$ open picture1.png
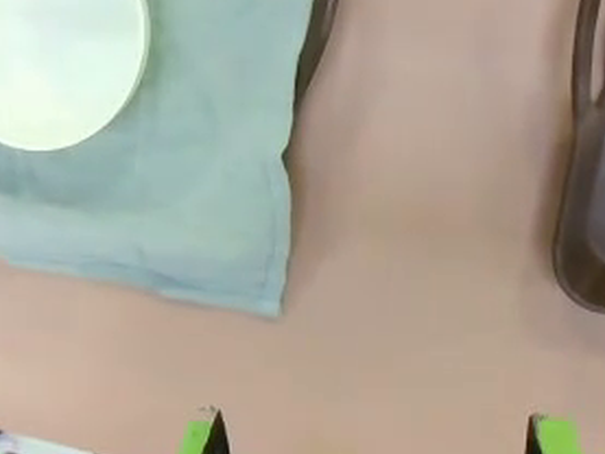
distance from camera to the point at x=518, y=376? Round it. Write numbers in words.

forty-three centimetres

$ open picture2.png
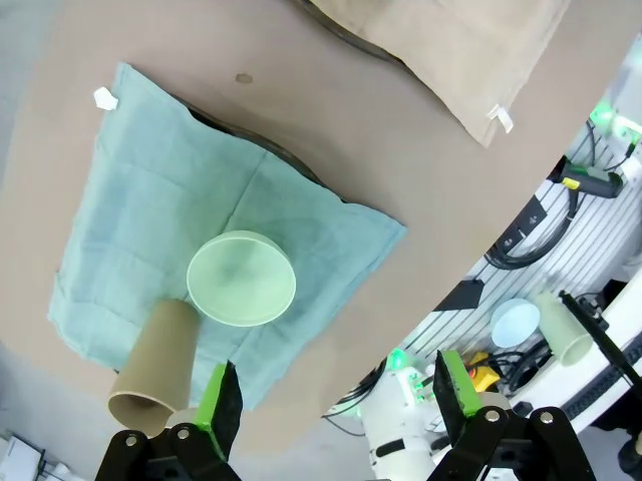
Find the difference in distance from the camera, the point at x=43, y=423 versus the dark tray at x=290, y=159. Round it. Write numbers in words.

one hundred sixty-five centimetres

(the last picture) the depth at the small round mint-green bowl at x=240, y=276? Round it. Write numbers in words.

thirty-eight centimetres

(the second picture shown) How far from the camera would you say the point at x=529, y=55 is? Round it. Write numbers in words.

thirty-two centimetres

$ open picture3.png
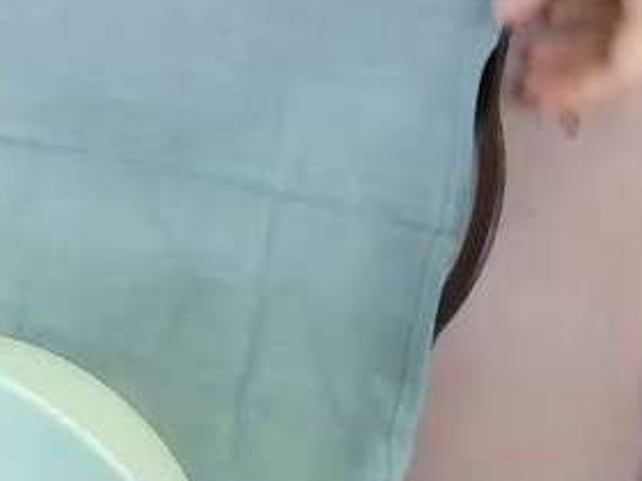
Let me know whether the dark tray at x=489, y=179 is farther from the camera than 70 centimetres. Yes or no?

no

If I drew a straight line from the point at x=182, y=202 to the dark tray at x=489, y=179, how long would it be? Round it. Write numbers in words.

fourteen centimetres

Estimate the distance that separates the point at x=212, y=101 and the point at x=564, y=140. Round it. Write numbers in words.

seventeen centimetres

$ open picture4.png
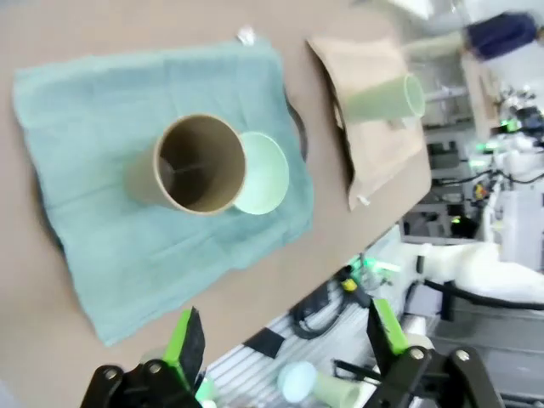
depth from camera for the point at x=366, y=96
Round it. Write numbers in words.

sixty centimetres

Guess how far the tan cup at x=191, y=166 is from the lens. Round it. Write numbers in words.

thirty-eight centimetres

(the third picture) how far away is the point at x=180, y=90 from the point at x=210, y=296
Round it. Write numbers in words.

ten centimetres

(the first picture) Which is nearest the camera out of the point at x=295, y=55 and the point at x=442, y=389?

the point at x=295, y=55

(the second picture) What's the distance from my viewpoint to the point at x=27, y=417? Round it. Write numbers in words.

one hundred ninety-six centimetres

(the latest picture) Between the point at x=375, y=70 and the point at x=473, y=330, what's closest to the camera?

the point at x=375, y=70

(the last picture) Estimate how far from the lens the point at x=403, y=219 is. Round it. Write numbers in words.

two hundred sixty-six centimetres

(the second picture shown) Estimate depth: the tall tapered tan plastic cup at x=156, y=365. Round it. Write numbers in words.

thirty-three centimetres

